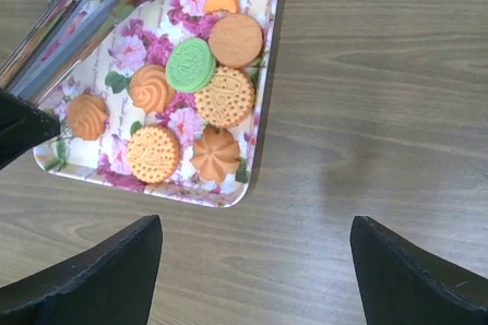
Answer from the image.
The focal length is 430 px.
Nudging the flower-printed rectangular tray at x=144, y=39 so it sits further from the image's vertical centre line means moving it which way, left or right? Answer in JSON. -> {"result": "left"}
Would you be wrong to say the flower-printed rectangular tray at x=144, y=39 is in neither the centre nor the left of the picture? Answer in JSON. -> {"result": "yes"}
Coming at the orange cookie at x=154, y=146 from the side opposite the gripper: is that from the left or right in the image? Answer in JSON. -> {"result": "left"}
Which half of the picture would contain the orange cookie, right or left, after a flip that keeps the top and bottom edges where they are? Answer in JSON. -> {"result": "right"}
